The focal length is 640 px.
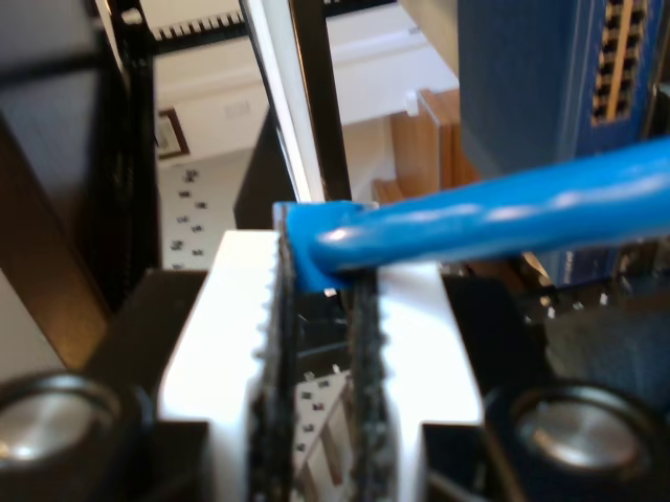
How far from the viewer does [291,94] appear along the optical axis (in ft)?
1.147

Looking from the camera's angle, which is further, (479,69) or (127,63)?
(127,63)

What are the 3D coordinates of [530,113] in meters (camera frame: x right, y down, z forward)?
(0.136, -0.098, 0.464)

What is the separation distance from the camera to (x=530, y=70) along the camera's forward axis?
1.454ft

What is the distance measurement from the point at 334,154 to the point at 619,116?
18.4 cm

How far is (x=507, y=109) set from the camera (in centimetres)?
50.3

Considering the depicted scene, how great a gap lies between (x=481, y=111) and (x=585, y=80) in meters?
0.179

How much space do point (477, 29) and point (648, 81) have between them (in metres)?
0.166

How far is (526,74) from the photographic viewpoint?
45.1cm

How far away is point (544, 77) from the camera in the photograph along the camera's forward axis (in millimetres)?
424

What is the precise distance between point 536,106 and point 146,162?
0.435 meters

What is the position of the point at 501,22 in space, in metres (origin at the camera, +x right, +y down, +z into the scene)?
(0.116, -0.165, 0.468)

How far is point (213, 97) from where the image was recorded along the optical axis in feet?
10.415

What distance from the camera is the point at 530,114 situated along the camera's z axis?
464 mm

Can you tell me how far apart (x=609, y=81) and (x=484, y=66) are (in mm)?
150

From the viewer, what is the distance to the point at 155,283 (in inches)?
3.69

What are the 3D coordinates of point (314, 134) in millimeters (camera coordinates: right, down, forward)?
(-16, -65, 364)

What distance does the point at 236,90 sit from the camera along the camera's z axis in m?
3.176

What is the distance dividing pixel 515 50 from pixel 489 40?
0.047m
